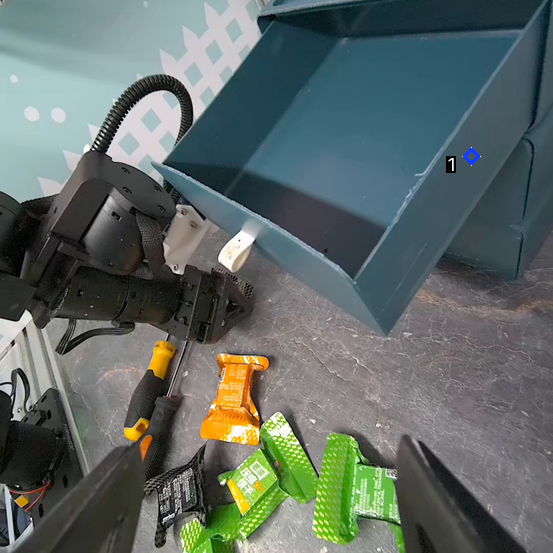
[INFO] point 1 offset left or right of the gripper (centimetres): 8.8 to the right
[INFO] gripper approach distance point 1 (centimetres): 9.2
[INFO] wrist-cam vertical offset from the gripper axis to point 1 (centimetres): 6.5 up
